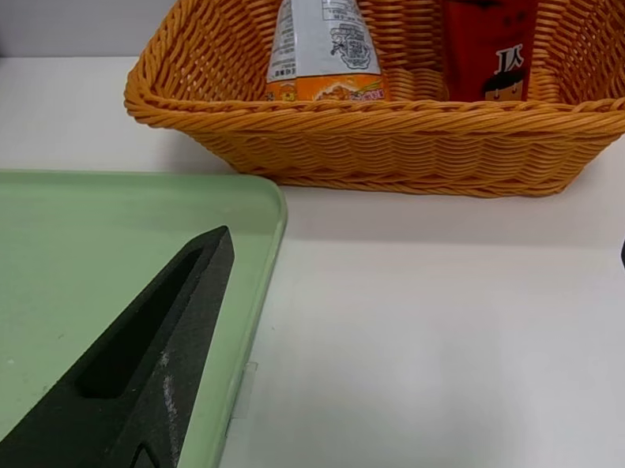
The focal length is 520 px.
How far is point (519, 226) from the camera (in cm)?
31.9
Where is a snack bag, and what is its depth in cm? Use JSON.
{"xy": [323, 62], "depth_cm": 30.1}
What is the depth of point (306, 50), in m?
0.299
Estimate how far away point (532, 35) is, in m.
0.304
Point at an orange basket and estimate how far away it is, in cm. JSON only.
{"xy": [414, 144], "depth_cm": 27.9}
